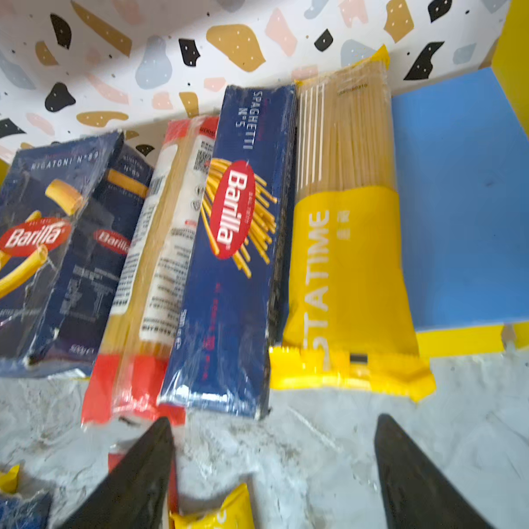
**Can you confirm the spaghetti bag at (x=349, y=333) lies to the right of the end effector? True or false?**
True.

**what's the forward distance to the spaghetti bag at (x=349, y=333) from the fingertips along the gripper's axis
(in centimetres) Number only.**
7.9

